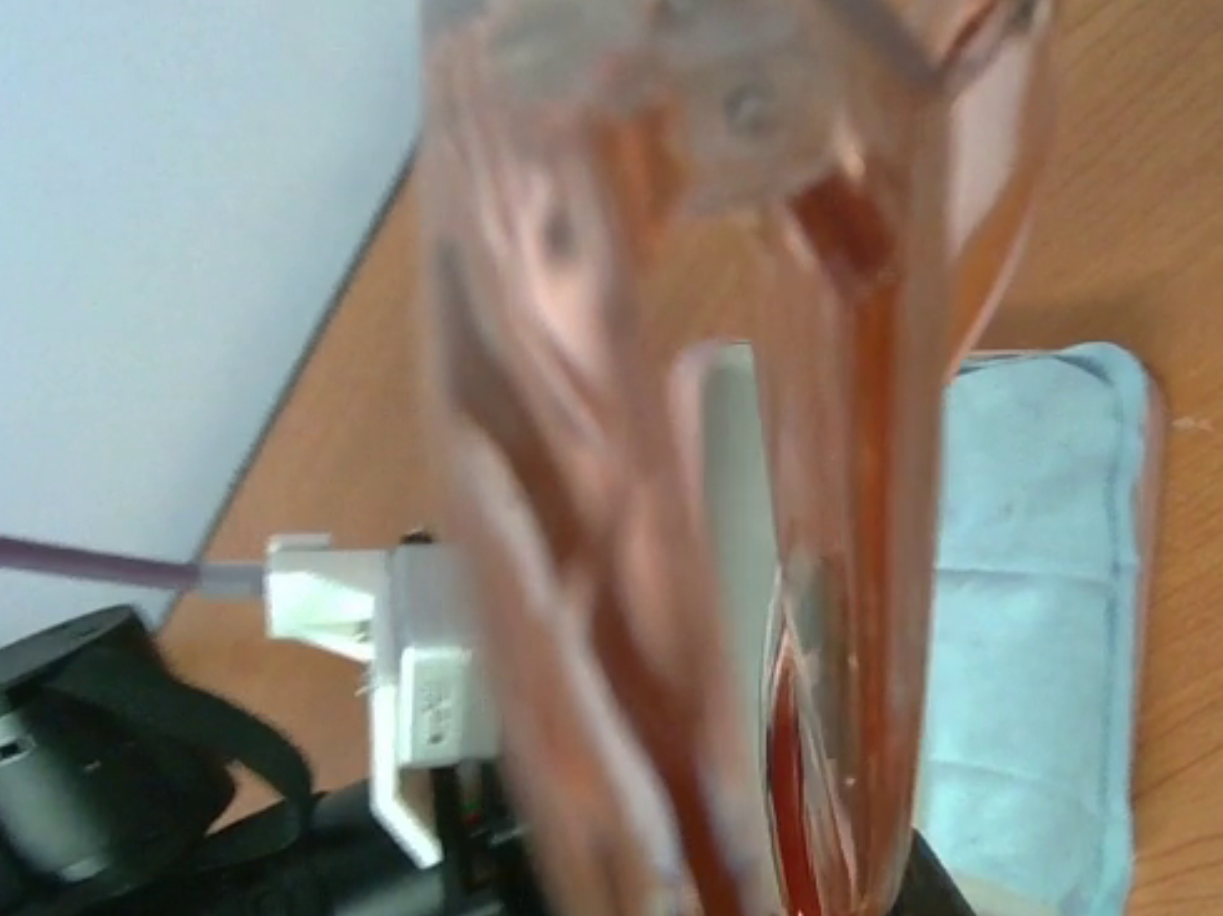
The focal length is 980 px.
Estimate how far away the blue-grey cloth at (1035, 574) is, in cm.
25.4
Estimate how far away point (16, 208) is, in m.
0.426
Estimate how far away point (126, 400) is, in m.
0.557
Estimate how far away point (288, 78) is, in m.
0.426
